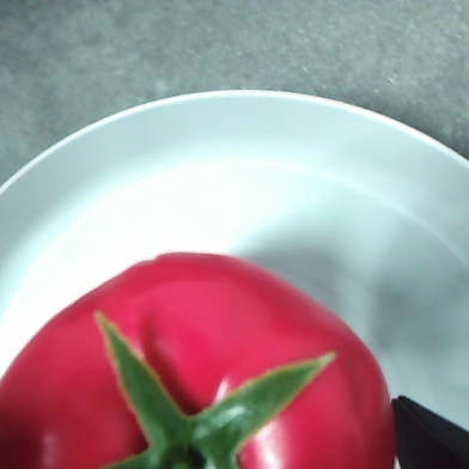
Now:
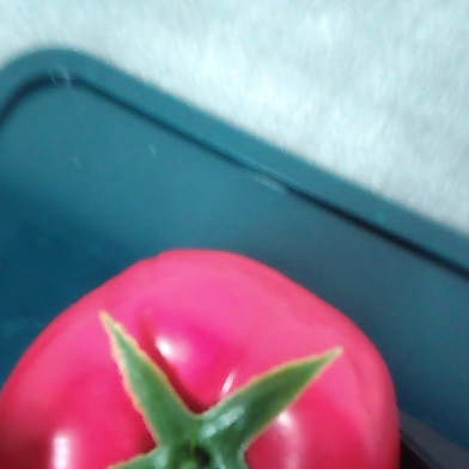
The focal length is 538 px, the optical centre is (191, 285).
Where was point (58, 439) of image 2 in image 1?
moved
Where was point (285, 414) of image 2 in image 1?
moved
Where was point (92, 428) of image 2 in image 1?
moved
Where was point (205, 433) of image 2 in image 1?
moved
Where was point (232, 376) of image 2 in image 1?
moved
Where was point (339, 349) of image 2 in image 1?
moved
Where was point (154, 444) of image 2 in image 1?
moved
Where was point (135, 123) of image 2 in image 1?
out of view
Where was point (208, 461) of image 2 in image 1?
moved
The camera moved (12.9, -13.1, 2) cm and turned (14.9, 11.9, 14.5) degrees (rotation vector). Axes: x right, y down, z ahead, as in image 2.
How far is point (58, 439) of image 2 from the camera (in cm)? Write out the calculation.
Same point in image 1: it moved, so can't triangulate
Depth ≈ 9.0 cm
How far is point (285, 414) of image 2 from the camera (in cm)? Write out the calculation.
Same point in image 1: it moved, so can't triangulate
Depth ≈ 8.9 cm
